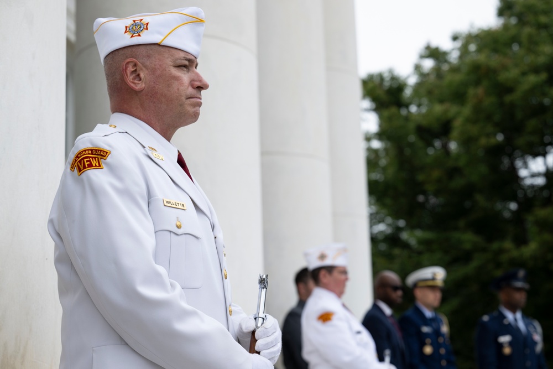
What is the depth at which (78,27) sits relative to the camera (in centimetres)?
524

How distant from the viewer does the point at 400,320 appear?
29.4 ft

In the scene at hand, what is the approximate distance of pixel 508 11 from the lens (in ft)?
69.1

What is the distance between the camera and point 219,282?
273 centimetres

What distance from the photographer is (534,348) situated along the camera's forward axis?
939cm

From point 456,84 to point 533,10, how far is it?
9.00ft

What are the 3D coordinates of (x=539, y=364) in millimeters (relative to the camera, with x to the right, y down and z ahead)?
(3445, 2355, 9711)

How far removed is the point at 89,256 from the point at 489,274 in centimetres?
1756

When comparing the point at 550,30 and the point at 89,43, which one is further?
the point at 550,30

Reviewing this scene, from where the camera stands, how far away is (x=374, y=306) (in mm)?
8070

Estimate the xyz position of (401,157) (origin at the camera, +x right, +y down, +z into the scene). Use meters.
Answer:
(3.89, -0.82, 23.00)

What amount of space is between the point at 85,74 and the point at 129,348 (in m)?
3.11

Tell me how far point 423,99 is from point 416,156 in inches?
95.4

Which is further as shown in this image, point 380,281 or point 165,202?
point 380,281

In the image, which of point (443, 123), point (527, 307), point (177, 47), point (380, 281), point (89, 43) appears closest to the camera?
point (177, 47)

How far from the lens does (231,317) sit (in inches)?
113

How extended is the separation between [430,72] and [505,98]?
7072 millimetres

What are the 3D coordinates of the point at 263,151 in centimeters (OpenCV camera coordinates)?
(-15, -38, 848)

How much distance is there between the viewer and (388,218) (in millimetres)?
24359

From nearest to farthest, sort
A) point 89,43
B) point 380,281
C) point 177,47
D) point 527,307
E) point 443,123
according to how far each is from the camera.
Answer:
point 177,47, point 89,43, point 380,281, point 527,307, point 443,123

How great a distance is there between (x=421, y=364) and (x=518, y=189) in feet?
38.2

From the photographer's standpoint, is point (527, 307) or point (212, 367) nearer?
point (212, 367)

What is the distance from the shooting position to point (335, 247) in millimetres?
7066
